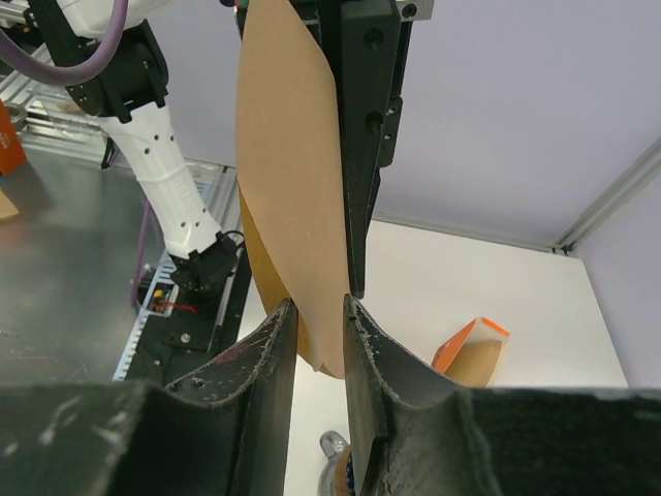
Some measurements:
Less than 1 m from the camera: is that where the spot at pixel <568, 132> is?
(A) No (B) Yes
(B) Yes
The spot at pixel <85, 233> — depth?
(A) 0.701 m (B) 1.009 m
(A) 0.701 m
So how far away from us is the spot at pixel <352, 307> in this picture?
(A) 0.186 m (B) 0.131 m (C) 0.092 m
(B) 0.131 m
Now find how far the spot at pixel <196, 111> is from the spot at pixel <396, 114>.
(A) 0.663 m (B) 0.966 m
(A) 0.663 m
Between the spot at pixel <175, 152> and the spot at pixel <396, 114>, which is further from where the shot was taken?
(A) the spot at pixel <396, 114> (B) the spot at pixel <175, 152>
(B) the spot at pixel <175, 152>
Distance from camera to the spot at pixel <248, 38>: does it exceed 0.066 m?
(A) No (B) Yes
(B) Yes
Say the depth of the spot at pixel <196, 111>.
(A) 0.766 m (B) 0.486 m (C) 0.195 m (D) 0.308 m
(A) 0.766 m
